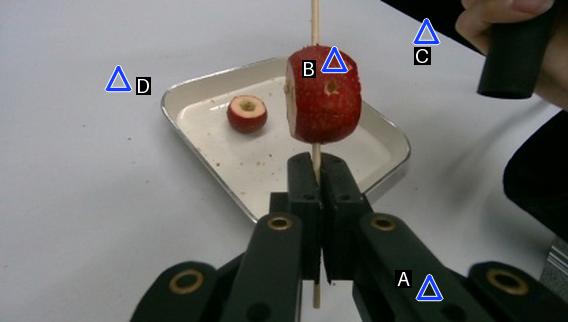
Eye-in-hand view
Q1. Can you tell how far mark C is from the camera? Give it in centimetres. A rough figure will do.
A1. The camera is 47 centimeters from mark C.

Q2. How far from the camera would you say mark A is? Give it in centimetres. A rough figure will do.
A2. The camera is 5 centimeters from mark A.

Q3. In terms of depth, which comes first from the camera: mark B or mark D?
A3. Mark B is closest.

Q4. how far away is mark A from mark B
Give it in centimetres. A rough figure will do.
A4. approx 5 centimeters

